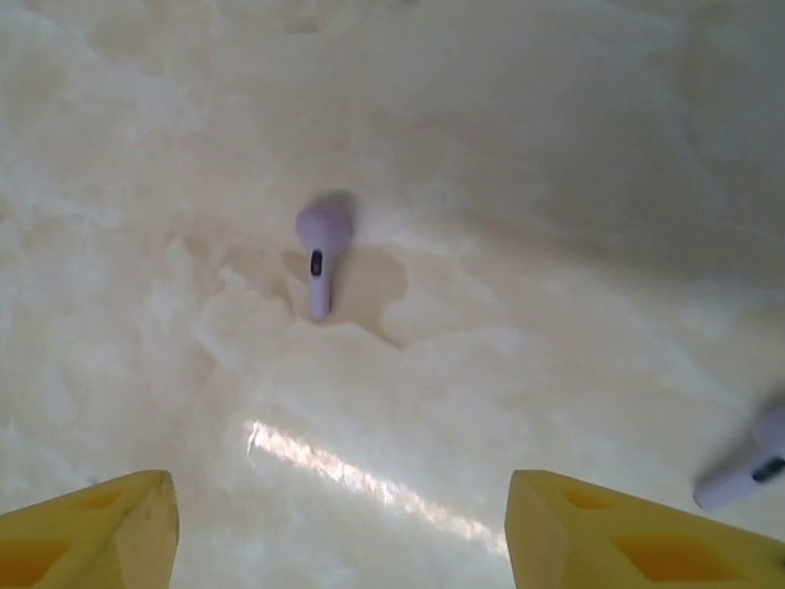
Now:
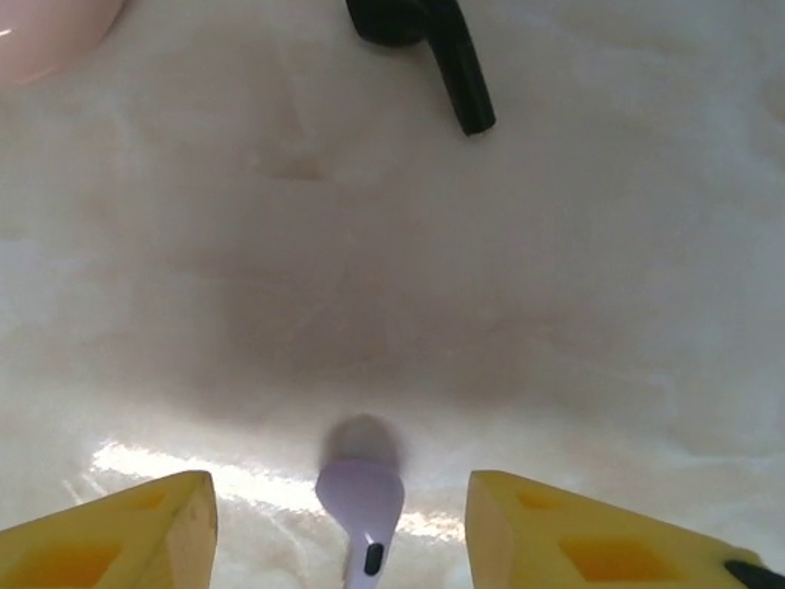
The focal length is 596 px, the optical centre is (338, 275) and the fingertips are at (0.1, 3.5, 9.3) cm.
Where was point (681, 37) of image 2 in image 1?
out of view
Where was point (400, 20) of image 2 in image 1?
out of view
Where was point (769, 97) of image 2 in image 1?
out of view
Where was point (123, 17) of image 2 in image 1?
out of view
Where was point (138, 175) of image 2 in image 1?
[220, 36]
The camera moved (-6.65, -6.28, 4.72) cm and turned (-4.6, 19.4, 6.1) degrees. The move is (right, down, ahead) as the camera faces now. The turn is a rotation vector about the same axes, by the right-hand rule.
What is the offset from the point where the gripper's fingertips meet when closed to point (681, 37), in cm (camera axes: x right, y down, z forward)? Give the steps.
In image 1: out of view, so can't triangulate
Depth by eye ≈ 9.9 cm
Right of the camera = (x − centre x) × depth ÷ focal length = (681 − 338) × 9.9 ÷ 596 = 5.7 cm
Down from the camera = (y − centre y) × depth ÷ focal length = (37 − 275) × 9.9 ÷ 596 = -4.0 cm
From the fingertips = (right, down, depth) − fingertips = (5.7, -4.0, 9.9) − (0.1, 3.5, 9.3) = (5.6, -7.5, 0.6) cm
Between the fingers? no
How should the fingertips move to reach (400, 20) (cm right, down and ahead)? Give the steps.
In image 1: out of view, so can't triangulate
Depth by eye ≈ 9.1 cm
Right of the camera = (x − centre x) × depth ÷ focal length = (400 − 338) × 9.1 ÷ 596 = 0.9 cm
Down from the camera = (y − centre y) × depth ÷ focal length = (20 − 275) × 9.1 ÷ 596 = -3.9 cm
From the fingertips = (right, down, depth) − fingertips = (0.9, -3.9, 9.1) − (0.1, 3.5, 9.3) = (0.8, -7.4, -0.2) cm
Between the fingers? no
